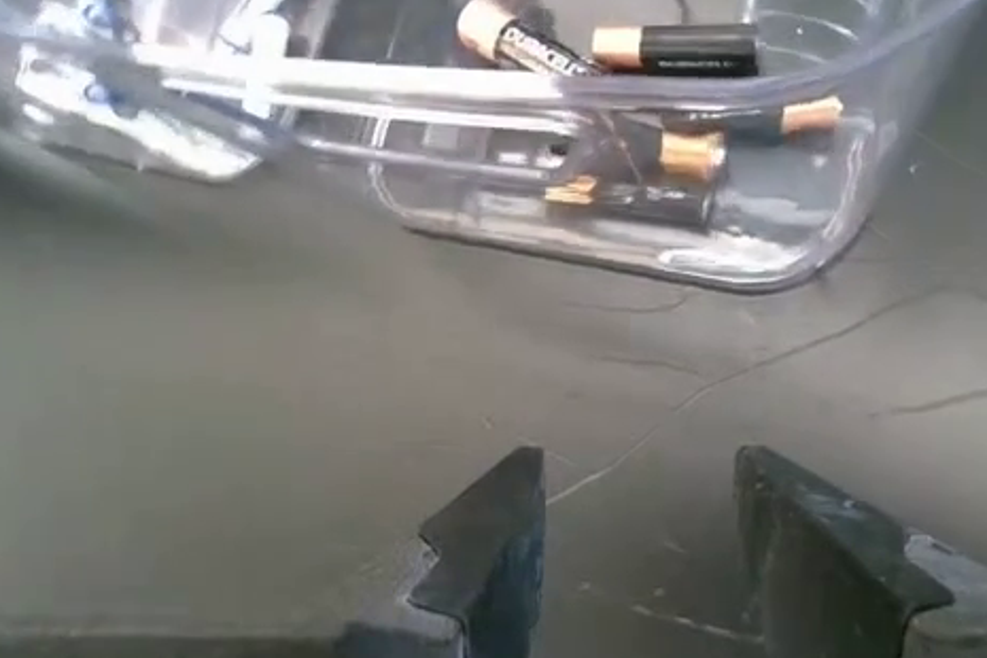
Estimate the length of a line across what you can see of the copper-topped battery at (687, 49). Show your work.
Physical size ≈ 4.5 cm
Edge pixels: (593, 49), (756, 49)
Apparent size = 756 − 593 = 163 px
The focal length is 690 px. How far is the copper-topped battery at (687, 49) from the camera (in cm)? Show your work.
Depth = focal length × physical size / apparent size = 690 × 4.5 / 163 = 19.0 cm
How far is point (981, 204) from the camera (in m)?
0.16
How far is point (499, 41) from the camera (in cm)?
20.4
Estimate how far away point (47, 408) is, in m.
0.24
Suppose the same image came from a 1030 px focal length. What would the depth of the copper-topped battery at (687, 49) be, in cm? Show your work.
Depth = focal length × physical size / apparent size = 1030 × 4.5 / 163 = 28.4 cm
